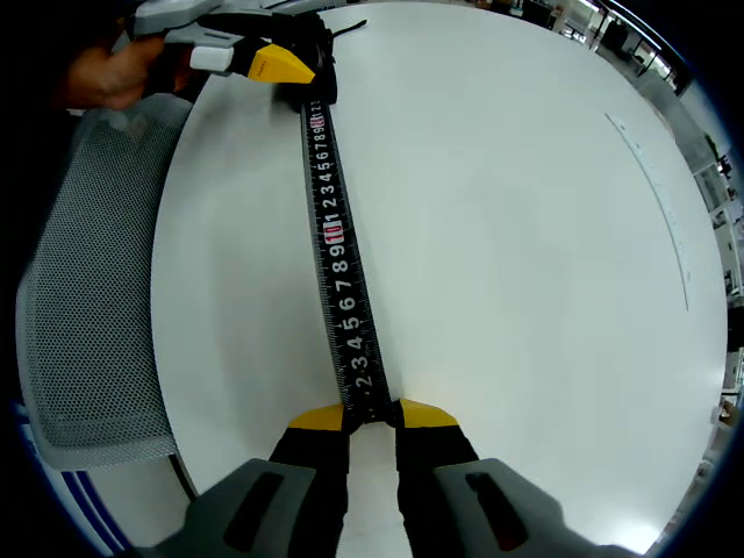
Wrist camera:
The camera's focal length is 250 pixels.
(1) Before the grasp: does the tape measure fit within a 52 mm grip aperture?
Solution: Yes.
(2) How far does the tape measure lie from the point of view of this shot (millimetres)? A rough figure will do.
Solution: 122
